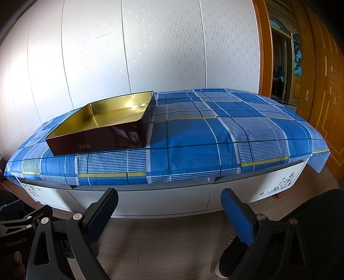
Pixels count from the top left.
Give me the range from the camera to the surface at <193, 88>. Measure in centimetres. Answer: 62.0
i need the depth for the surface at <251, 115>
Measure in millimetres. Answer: 319
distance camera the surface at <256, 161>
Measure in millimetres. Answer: 219
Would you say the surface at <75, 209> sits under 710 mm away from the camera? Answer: Yes.
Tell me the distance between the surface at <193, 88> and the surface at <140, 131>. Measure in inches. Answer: 20.3
